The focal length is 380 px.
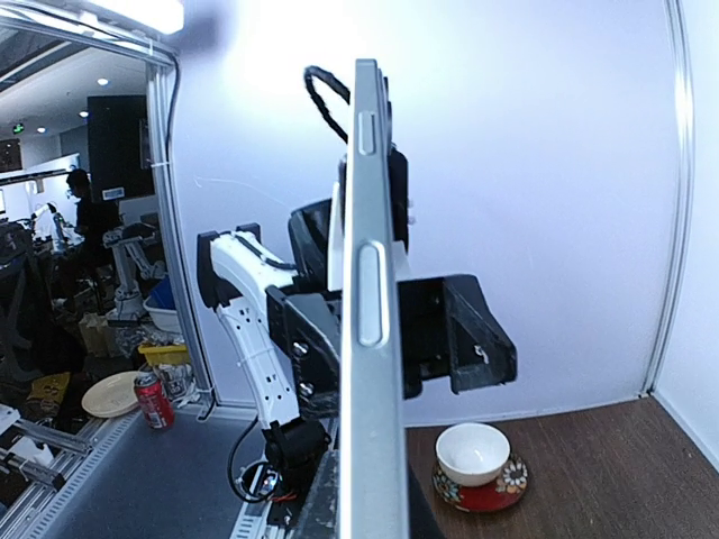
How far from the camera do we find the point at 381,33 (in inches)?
21.76

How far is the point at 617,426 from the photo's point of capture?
1.951 feet

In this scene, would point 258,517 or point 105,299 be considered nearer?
point 258,517

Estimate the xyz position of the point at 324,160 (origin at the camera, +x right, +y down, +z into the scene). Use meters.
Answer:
(-0.069, -0.180, 0.622)

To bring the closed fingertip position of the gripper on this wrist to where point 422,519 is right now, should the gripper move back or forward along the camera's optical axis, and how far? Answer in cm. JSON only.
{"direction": "back", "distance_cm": 3.1}

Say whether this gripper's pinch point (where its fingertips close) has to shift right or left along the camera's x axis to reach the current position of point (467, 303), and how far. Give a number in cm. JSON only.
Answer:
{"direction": "right", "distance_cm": 4.8}

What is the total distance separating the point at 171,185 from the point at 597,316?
873 millimetres

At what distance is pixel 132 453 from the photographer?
60.0cm

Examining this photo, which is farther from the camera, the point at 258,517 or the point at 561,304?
the point at 561,304

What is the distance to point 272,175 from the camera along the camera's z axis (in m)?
0.63

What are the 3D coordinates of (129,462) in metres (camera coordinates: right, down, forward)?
(-0.457, 0.379, 0.576)

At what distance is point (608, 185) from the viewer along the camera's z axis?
0.60 meters

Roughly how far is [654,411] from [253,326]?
2.646 ft

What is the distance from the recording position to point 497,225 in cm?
63.5

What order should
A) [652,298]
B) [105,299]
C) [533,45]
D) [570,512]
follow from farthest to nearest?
[105,299] > [652,298] > [533,45] > [570,512]

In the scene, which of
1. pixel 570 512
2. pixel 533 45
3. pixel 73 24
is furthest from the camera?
pixel 533 45

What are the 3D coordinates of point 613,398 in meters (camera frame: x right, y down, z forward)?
(0.579, 0.305, 0.721)

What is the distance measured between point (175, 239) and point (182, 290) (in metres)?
0.10

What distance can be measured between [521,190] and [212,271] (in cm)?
51.5

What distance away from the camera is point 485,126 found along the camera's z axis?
58.9 cm

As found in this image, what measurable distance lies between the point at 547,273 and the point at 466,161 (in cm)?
25.8

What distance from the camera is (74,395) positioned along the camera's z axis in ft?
3.89

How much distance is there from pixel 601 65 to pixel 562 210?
0.29 m

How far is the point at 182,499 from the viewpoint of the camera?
1.666 feet

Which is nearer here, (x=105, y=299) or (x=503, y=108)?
(x=503, y=108)

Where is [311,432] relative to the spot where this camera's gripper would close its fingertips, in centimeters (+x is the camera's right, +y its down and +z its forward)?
(-7.8, 18.3, 41.6)

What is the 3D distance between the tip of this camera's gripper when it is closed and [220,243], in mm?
428
